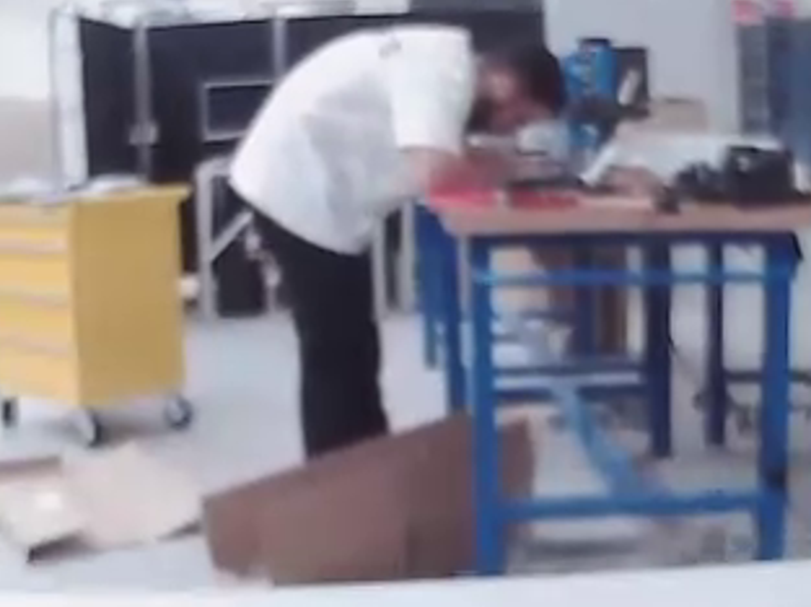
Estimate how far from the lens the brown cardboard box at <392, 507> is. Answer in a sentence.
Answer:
The range from the camera to the brown cardboard box at <392, 507> is 3.352 metres.
